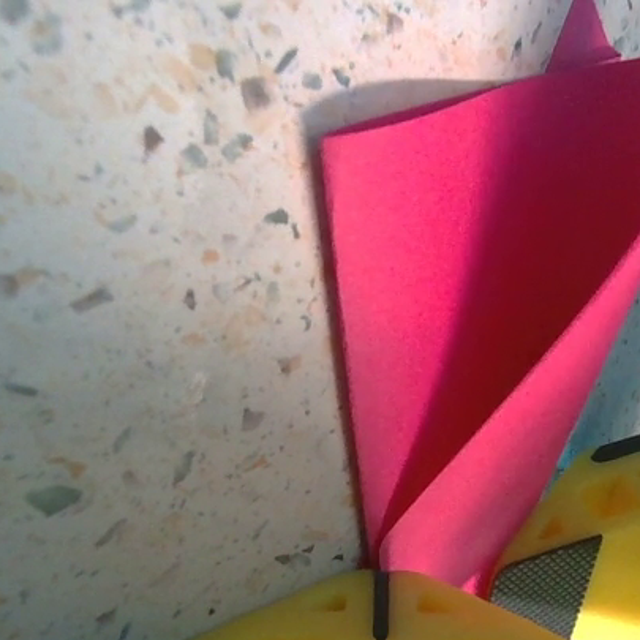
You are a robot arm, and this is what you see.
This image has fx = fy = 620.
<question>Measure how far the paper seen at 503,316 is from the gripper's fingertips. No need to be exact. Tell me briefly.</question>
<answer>The paper seen at 503,316 is located 2 in from the end effector's fingertips.</answer>
